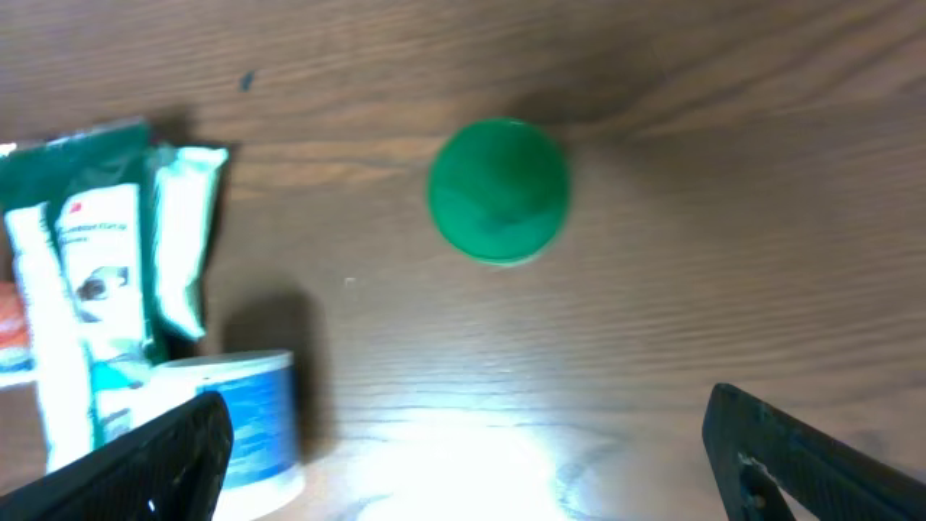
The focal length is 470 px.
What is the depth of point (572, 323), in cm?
28.4
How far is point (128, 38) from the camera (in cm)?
34.9
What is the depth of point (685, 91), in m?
0.28
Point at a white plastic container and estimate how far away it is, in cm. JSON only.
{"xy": [249, 377], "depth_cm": 25.7}
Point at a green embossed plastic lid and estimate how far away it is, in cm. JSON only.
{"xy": [499, 172], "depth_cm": 21.2}
